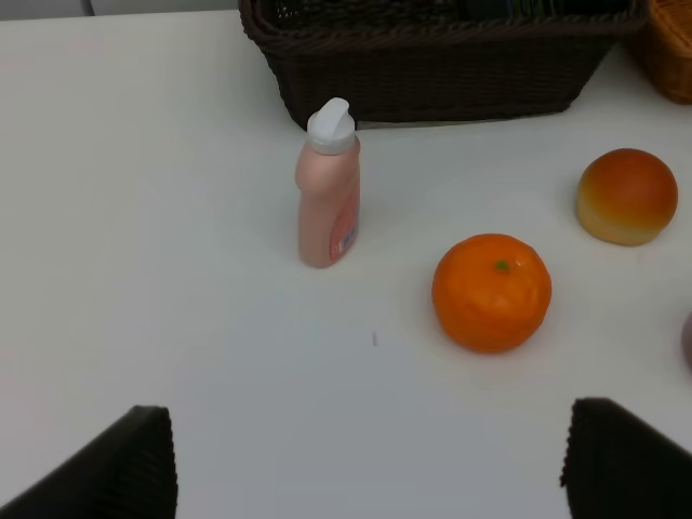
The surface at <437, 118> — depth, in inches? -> Estimated at 20.9 in.
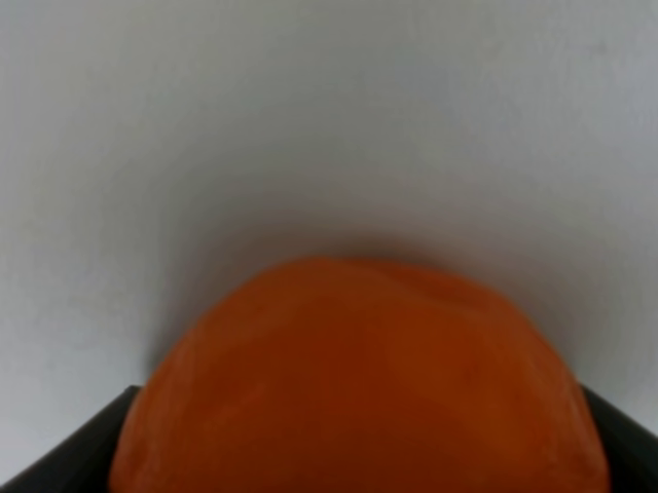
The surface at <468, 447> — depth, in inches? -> Estimated at 2.9 in.
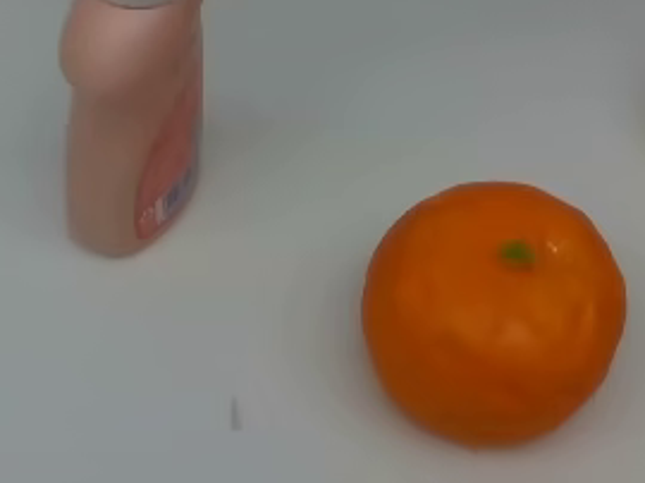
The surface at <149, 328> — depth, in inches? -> Estimated at 17.1 in.
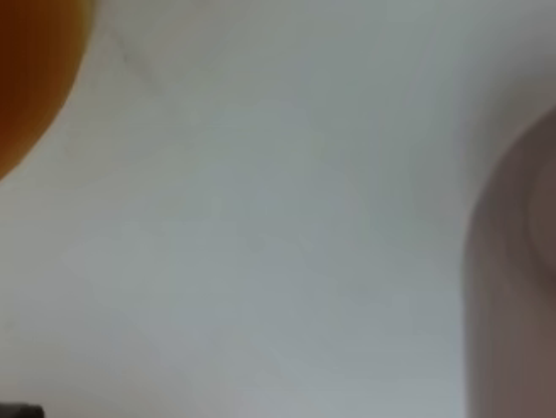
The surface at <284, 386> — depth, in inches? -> Estimated at 7.8 in.
